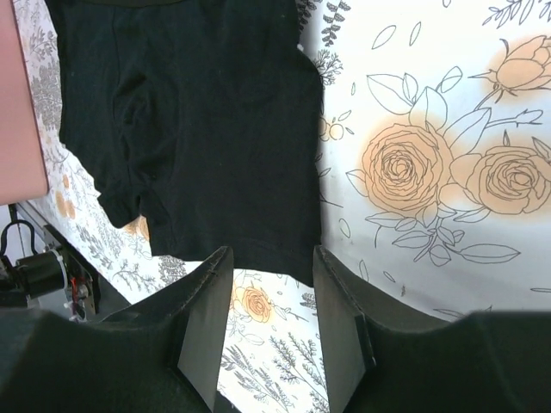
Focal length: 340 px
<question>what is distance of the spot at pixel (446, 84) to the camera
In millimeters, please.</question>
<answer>132</answer>
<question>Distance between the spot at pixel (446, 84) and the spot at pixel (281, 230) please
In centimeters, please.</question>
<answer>11.3</answer>
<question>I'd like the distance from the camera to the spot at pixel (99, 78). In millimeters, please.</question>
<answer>304</answer>
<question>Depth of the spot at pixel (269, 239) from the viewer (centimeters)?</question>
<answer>21.1</answer>
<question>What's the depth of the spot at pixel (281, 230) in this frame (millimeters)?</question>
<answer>202</answer>
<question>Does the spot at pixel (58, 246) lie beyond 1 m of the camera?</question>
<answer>no</answer>
